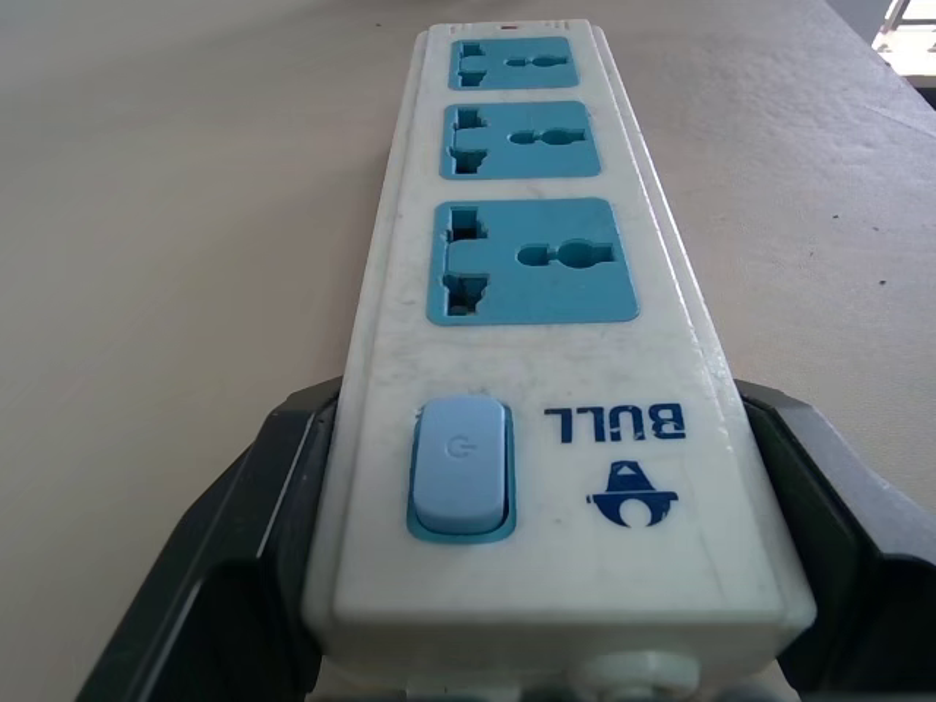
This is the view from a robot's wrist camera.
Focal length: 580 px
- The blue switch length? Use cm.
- 1.8 cm
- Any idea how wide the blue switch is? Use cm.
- 1.3 cm
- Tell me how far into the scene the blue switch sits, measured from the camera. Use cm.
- 6.8 cm
